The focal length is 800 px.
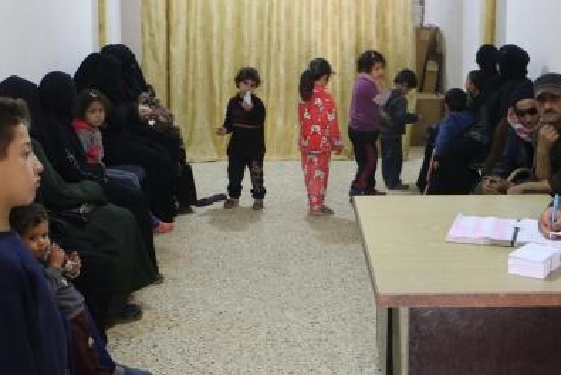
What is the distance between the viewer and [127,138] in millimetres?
5091

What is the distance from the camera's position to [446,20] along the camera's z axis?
7855 millimetres

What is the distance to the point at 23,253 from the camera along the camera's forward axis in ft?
5.40

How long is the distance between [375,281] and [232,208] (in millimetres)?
3662

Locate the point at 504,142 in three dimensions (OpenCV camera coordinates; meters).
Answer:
(1.23, -0.24, 4.33)

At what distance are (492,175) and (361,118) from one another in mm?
1618

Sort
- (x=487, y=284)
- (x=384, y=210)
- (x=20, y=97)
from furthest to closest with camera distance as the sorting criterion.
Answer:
1. (x=20, y=97)
2. (x=384, y=210)
3. (x=487, y=284)

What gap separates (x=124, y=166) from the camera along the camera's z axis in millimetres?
4906

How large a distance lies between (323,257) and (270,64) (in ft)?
11.1

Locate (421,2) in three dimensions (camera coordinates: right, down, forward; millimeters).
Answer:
(1527, -2013, 8590)

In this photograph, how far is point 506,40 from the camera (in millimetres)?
5996

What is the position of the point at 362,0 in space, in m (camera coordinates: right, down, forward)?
(0.78, -1.76, 7.47)

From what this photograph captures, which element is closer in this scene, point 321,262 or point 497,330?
point 497,330

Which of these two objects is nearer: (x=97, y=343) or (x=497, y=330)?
(x=497, y=330)

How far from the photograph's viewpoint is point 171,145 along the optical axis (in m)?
5.42

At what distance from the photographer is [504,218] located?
273 centimetres

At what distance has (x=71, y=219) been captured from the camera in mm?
3630

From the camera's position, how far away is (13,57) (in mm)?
4288

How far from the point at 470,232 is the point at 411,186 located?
12.9 feet

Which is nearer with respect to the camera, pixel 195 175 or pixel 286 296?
pixel 286 296

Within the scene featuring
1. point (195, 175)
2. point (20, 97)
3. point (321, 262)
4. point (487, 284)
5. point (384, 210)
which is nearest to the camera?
point (487, 284)

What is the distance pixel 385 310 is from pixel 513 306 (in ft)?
2.93

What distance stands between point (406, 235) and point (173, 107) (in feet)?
17.3
